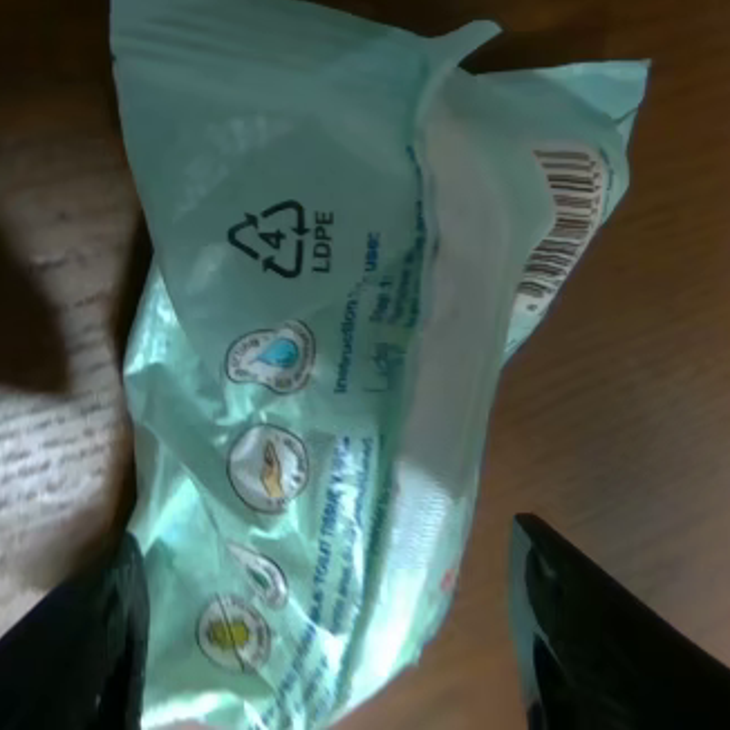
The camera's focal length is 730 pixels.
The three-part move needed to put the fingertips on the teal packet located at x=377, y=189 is 1 cm right, 5 cm up and 2 cm forward.
